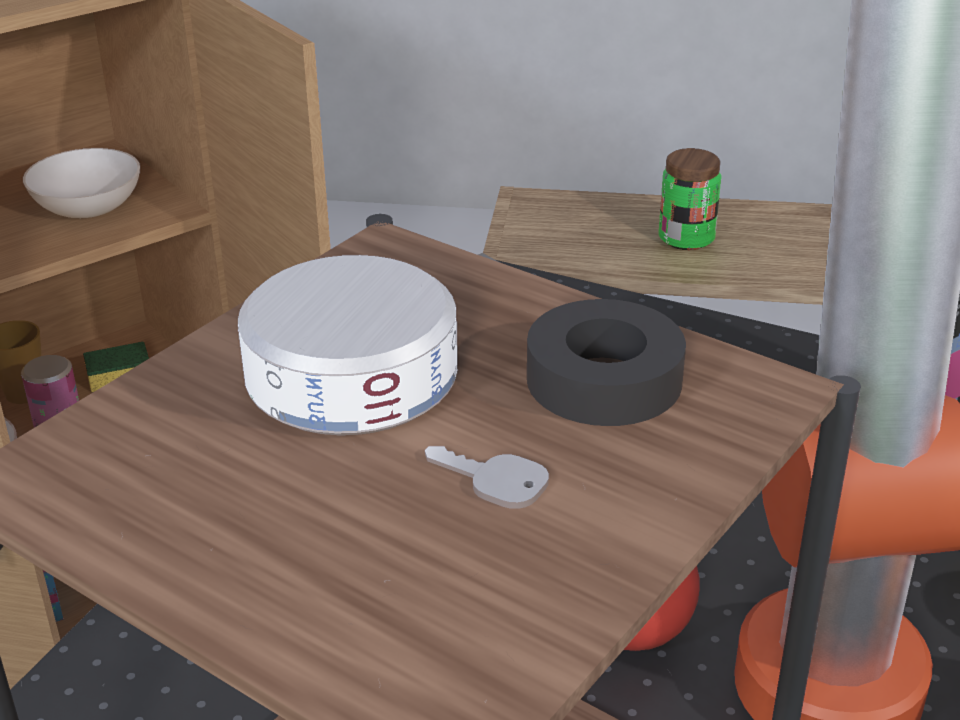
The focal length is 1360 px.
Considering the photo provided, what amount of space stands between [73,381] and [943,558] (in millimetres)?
1308

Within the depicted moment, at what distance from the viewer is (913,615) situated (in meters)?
0.80

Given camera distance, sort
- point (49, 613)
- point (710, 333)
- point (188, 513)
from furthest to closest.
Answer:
point (49, 613)
point (710, 333)
point (188, 513)

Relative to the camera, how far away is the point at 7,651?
1684 mm

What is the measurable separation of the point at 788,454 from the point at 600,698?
0.29 meters

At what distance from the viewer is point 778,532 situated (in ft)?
2.24

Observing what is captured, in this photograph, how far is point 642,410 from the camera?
1.699 ft

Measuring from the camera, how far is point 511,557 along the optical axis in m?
0.46

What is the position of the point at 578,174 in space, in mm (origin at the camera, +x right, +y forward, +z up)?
(224, 3087, 423)

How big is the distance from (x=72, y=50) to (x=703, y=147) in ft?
5.09

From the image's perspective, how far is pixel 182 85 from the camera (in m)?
1.71

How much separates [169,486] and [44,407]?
1.42 meters

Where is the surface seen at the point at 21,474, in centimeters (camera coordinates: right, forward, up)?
(-16.8, 49.7, -4.2)

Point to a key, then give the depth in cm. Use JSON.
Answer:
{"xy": [497, 476], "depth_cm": 48.9}

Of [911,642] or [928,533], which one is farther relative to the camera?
[911,642]

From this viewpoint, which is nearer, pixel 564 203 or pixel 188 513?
pixel 188 513

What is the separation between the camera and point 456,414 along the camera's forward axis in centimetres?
52.6

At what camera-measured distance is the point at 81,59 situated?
6.207 feet

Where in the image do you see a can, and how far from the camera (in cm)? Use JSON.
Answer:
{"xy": [348, 344], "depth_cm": 50.4}
